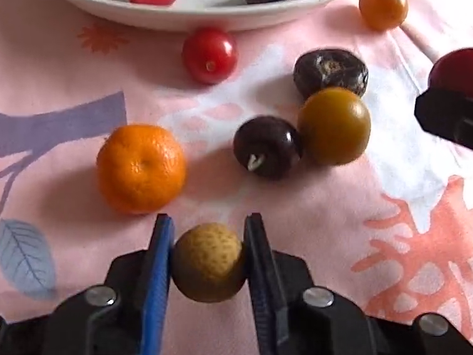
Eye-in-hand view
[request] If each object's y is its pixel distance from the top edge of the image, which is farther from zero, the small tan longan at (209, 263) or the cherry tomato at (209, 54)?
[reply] the small tan longan
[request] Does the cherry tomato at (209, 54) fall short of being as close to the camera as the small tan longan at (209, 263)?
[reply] yes
